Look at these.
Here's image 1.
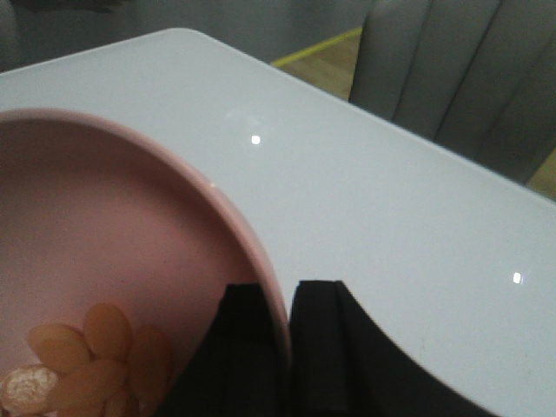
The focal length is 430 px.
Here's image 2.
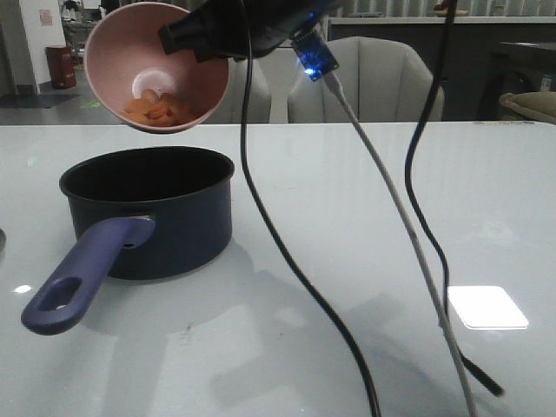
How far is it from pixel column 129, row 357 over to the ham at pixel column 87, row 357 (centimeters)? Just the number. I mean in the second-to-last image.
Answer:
1.5
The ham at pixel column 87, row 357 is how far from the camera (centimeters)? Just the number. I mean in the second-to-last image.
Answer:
15.6
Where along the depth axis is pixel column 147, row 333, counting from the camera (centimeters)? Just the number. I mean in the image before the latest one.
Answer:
15.9
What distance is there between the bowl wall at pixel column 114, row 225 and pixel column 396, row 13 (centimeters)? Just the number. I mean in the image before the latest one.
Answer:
96.4
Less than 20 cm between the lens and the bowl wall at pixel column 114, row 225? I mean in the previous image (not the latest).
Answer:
Yes
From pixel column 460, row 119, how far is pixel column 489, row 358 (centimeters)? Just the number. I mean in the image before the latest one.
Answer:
79.1
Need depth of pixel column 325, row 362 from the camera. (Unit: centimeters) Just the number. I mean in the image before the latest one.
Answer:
8.9
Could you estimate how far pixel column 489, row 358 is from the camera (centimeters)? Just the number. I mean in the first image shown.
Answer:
35.5
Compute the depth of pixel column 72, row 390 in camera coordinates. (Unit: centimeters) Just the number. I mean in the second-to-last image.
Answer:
15.1
